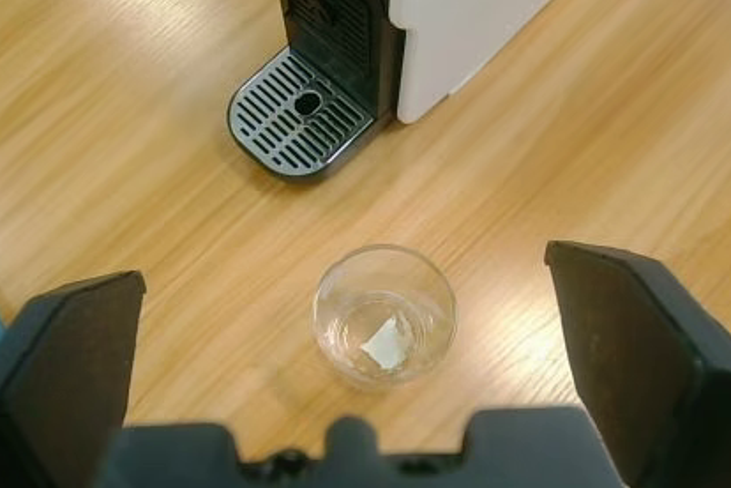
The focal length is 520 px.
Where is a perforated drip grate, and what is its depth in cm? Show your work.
Pixel: (292, 117)
Edges: (256, 157), (331, 82)
Size in pixels = √((331 - 256)² + (157 - 82)²) = 106 px
Real size ≈ 7.3 cm
Distance = focal length · real size / size in pixels = 520 · 7.3 / 106 = 35.8 cm
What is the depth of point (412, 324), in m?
0.340
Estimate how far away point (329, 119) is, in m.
0.350
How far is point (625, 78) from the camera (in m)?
0.380
